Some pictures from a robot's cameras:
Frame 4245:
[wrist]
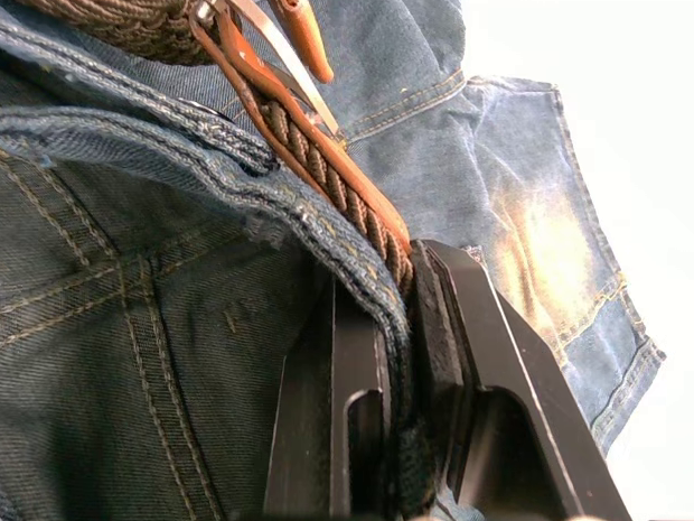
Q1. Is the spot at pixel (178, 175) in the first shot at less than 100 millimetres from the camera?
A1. yes

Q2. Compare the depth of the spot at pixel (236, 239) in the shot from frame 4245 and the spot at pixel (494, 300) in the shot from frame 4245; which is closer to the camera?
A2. the spot at pixel (494, 300) in the shot from frame 4245

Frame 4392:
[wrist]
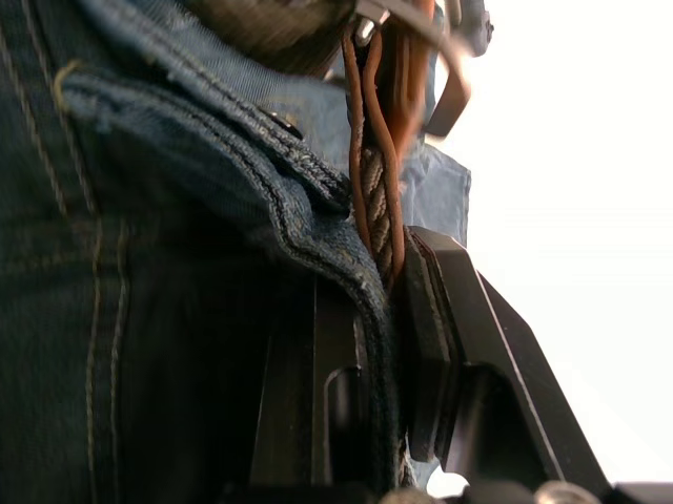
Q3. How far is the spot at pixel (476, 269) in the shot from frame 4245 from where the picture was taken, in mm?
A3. 74 millimetres

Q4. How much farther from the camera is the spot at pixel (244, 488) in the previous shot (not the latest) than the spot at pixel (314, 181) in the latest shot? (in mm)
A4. 20 millimetres

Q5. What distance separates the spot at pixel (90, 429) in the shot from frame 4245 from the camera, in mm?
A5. 88 millimetres

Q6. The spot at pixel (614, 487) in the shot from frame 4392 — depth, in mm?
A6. 52 millimetres

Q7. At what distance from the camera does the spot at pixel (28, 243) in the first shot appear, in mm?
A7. 92 millimetres

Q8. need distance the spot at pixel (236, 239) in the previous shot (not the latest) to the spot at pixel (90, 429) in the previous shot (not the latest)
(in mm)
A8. 48 millimetres

